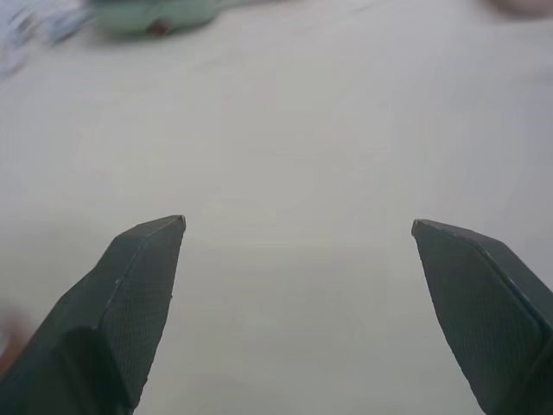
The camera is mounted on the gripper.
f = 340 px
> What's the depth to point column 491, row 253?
0.070 m
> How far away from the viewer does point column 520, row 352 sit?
0.059 m
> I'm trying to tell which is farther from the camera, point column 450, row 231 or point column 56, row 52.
point column 56, row 52
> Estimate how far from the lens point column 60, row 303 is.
0.060 m
